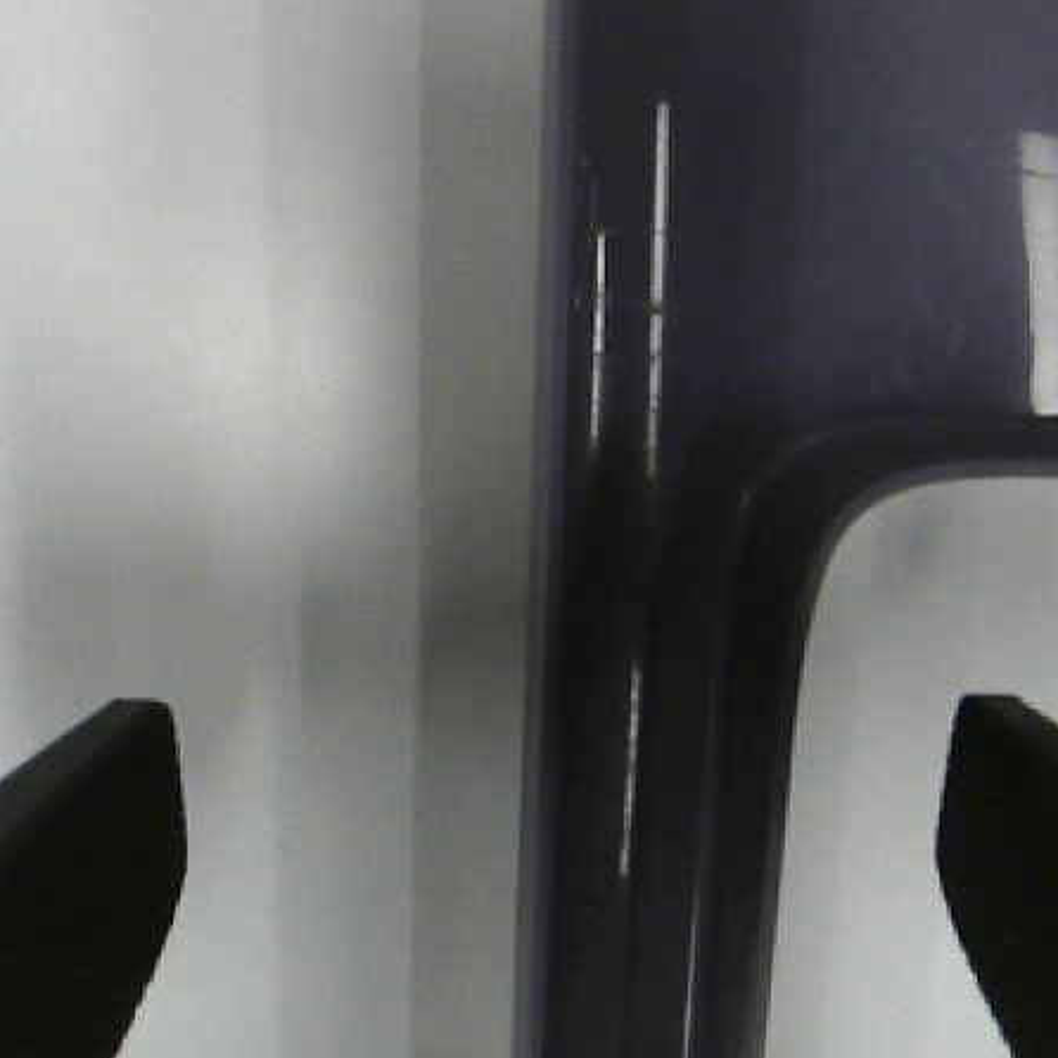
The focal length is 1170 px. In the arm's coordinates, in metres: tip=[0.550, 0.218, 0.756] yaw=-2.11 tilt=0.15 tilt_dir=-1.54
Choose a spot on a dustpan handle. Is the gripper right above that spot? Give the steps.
Dustpan handle: pixel (639, 743)
Where the gripper would land: (524, 635)
Offset right in the picture ≈ 0.016 m
Offset up in the picture ≈ -0.015 m
Picture right, in the arm's axes = (cos(yaw), sin(yaw)) = (cos(-2.11), sin(-2.11)) = (-0.513, -0.858)
Picture up, in the arm's axes = (-sin(yaw), cos(yaw)) = (0.858, -0.513)
Move = offset right × picture right + offset up × picture up = 0.016 × (-0.513, -0.858) + (-0.015) × (0.858, -0.513) = (-0.021, -0.006) m
New position = tip + move = (0.550, 0.218) + (-0.021, -0.006) = (0.529, 0.212) m
Length of the move = √((-0.021)² + (-0.006)²) = 0.022 m
Lined up (within 0.02 m)? 0.022 ≥ 0.02, so no
